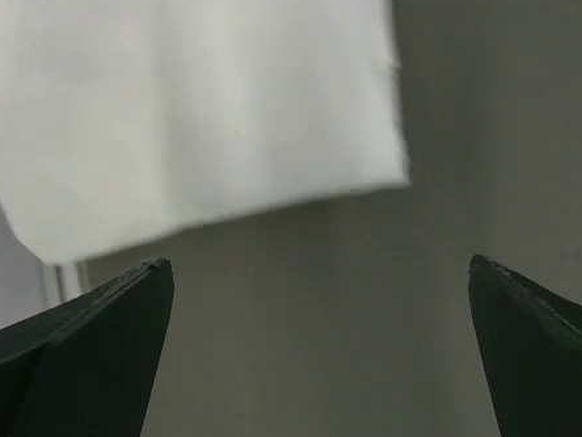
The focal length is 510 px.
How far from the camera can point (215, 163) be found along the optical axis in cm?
26.9

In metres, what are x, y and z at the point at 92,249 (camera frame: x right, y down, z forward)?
(-0.110, 0.017, 0.289)

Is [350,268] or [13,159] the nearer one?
[350,268]

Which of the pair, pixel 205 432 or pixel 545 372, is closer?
pixel 545 372

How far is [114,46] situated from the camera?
0.270 metres

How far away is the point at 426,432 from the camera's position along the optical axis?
0.260 metres

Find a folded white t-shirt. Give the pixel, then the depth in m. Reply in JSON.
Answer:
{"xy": [178, 61], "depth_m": 0.265}

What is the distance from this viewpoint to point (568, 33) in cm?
22.4

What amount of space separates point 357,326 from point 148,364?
0.149 metres

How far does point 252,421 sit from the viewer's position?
11.13 inches

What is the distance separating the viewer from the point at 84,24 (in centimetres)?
27.3

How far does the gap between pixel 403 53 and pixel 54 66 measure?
0.188 meters

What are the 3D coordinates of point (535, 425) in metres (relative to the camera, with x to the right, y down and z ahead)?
(0.049, 0.042, 0.101)

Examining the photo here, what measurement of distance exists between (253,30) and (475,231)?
0.148 meters

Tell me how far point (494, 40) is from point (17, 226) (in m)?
0.276

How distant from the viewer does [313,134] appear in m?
0.256

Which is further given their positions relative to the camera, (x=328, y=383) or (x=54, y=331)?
(x=328, y=383)

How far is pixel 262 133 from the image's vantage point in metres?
0.261
